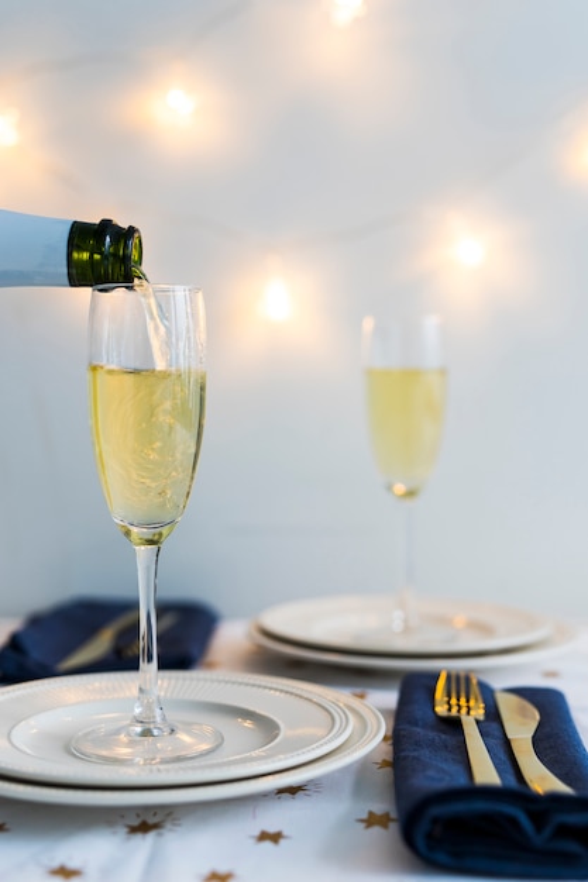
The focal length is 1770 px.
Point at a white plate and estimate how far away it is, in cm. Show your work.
Pixel: (422, 664)
Edges: (258, 644), (577, 638)
Span in the image = sqrt((577 - 258)^2 + (644 - 638)^2) = 319 px
Physical span: about 19.3 cm
Distance = focal length * physical span / span in the image = 1770 * 19.3 / 319 = 107.1 cm
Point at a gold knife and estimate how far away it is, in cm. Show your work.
Pixel: (523, 741)
Edges: (504, 692), (549, 792)
Span in the image = sqrt((549 - 504)^2 + (792 - 692)^2) = 110 px
Physical span: about 5.5 cm
Distance = focal length * physical span / span in the image = 1770 * 5.5 / 110 = 88.5 cm
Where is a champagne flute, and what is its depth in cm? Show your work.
Pixel: (147, 479)
Edges: (147, 285), (147, 762)
Span in the image = 762 - 285 = 477 px
Physical span: about 23.7 cm
Distance = focal length * physical span / span in the image = 1770 * 23.7 / 477 = 87.9 cm
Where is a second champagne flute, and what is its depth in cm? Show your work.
Pixel: (405, 431)
Edges: (402, 319), (408, 646)
Span in the image = sqrt((408 - 402)^2 + (646 - 319)^2) = 327 px
Physical span: about 22.3 cm
Distance = focal length * physical span / span in the image = 1770 * 22.3 / 327 = 120.7 cm
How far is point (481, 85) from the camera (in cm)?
129.2
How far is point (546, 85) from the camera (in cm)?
129.1
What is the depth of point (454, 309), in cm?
131.6
